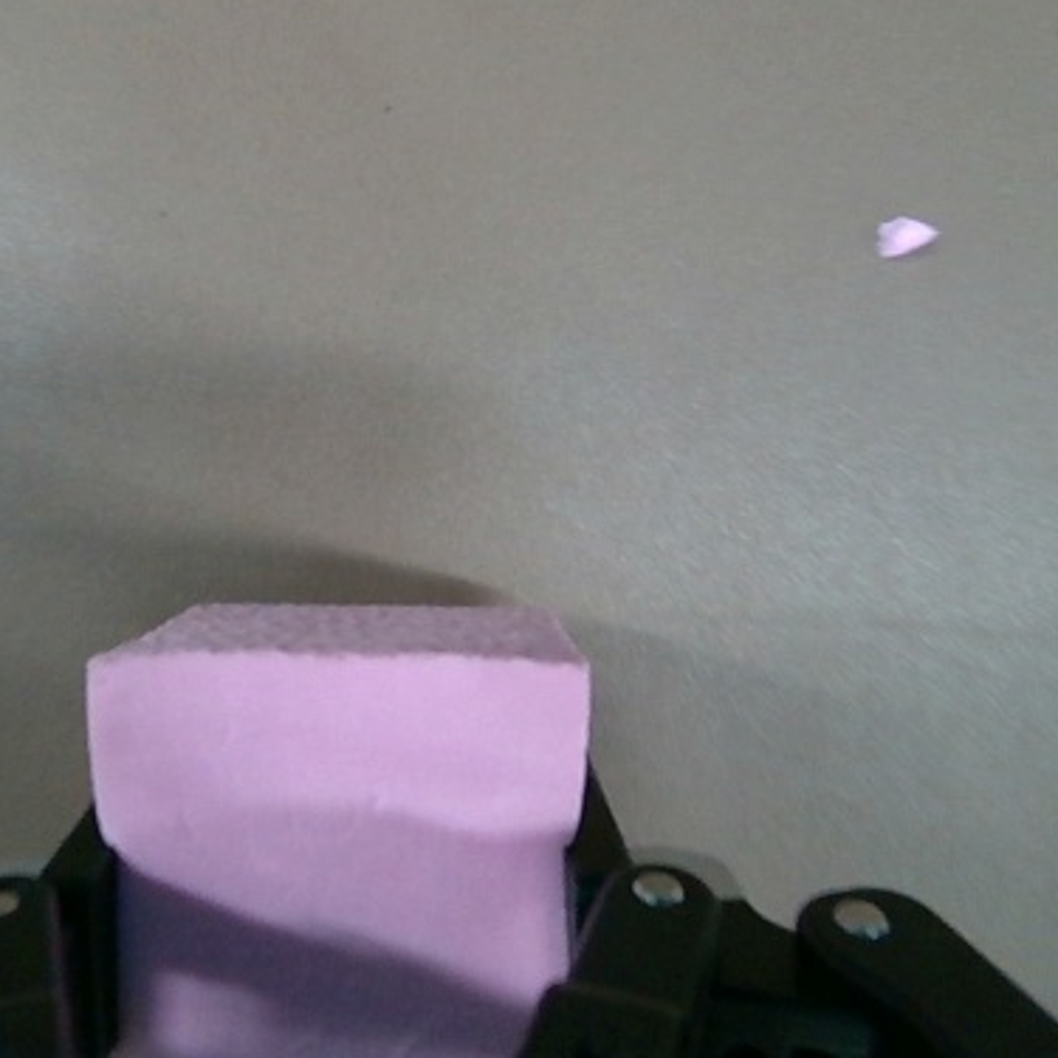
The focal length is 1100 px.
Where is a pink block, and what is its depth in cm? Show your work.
Location: (339, 788)
Opposite edges: (105, 832), (571, 832)
Apparent span = 571 - 105 = 466 px
Actual span ≈ 5.4 cm
Depth = focal length · actual span / apparent span = 1100 · 5.4 / 466 = 12.7 cm
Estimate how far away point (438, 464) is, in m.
0.208
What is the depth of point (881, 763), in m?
0.202
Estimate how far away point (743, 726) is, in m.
0.203
